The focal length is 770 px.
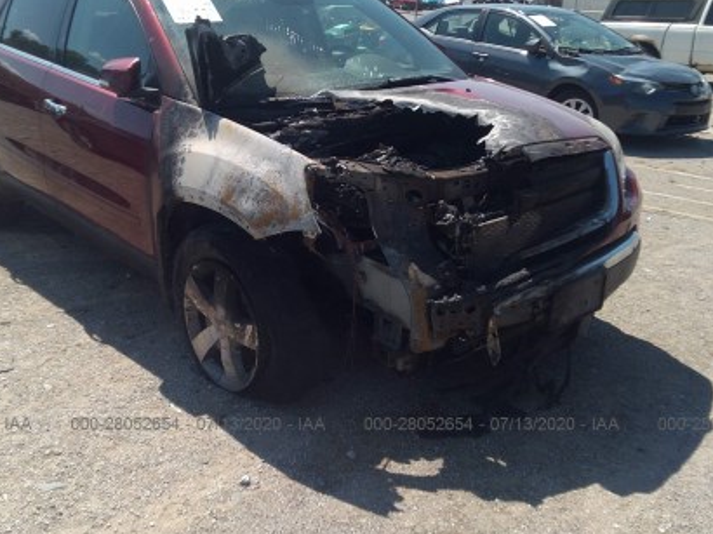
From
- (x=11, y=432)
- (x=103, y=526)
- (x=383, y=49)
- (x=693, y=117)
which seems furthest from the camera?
(x=693, y=117)

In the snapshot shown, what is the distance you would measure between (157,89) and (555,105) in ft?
6.73

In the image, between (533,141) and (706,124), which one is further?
(706,124)

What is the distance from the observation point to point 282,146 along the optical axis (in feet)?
10.2

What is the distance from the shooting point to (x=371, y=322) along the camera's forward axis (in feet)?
10.2

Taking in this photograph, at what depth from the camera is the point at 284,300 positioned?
3.17 metres

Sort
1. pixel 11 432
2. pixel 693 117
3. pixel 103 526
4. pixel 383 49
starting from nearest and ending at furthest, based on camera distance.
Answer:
pixel 103 526 < pixel 11 432 < pixel 383 49 < pixel 693 117

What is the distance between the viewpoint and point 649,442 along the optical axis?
3376mm

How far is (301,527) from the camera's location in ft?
9.30

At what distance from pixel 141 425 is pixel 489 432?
4.98 feet

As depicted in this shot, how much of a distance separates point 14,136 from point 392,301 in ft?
9.93

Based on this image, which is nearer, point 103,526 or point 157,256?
point 103,526

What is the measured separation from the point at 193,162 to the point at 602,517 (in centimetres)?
216

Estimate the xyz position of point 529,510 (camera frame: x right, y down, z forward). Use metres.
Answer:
(0.65, 0.90, 2.96)

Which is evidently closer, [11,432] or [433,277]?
[433,277]

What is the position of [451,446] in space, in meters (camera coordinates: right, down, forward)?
(0.40, 0.75, 3.31)

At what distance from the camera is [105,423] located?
3433 millimetres

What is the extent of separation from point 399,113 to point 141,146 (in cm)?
122

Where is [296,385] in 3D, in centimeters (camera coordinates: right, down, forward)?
(-26, 50, 333)

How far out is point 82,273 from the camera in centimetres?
498

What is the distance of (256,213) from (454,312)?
0.86 metres

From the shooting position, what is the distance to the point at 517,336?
320 cm

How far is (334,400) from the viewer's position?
3625mm
